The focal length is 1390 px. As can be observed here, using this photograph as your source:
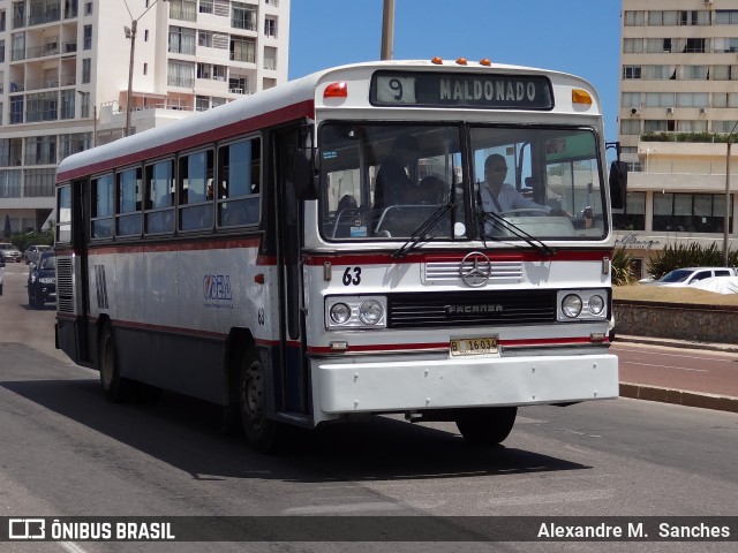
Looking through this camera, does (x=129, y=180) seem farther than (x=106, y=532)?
Yes

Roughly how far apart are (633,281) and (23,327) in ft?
60.9

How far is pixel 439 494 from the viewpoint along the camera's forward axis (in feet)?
31.7

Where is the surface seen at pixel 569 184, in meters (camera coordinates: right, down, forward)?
(1.59, -0.73, 11.09)

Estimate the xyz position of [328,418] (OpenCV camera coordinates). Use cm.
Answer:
(-30, 103, 1010)

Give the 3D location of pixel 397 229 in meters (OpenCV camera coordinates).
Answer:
(0.21, -0.35, 10.39)

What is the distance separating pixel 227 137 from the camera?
1229 cm

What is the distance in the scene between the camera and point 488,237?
10570 mm

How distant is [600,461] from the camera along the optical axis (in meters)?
11.5

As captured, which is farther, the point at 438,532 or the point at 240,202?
the point at 240,202

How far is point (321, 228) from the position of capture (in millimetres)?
10234

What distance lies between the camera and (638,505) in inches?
366

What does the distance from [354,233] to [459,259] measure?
2.68 ft

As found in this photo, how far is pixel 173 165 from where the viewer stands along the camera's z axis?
45.4ft

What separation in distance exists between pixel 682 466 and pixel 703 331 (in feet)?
67.5

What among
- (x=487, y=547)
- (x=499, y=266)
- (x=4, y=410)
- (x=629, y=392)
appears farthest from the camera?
(x=629, y=392)

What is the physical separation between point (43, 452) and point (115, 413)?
3.45 meters

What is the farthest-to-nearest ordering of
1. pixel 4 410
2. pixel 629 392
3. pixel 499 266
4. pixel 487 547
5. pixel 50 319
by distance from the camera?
pixel 50 319 → pixel 629 392 → pixel 4 410 → pixel 499 266 → pixel 487 547

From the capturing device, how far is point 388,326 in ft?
33.4

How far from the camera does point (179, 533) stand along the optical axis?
8250mm

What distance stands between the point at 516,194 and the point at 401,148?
101 cm

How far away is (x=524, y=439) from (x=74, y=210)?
7529 mm

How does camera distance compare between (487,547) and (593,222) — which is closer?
(487,547)
